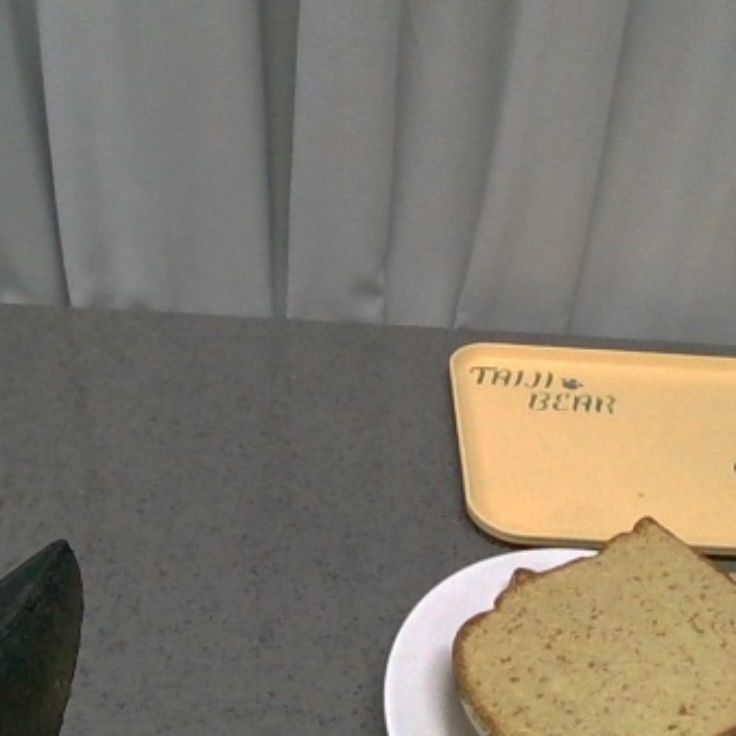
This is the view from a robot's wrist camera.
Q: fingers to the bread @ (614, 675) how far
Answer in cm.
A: Around 28.9 cm
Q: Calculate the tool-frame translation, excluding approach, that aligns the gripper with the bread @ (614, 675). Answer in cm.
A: 9.6 cm right; 20.7 cm down
